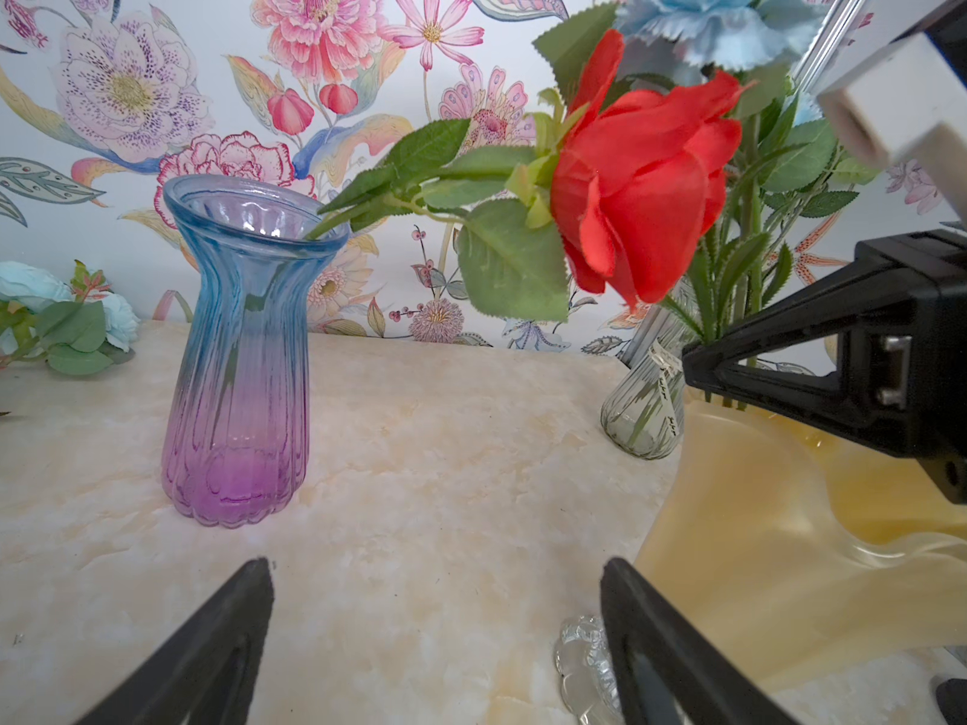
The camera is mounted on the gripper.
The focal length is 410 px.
**Figure out whether the yellow vase lies left or right of the hand.**
right

**The yellow vase: still ahead of the fingertips after they advance 20 mm in the direction they face?**
Yep.

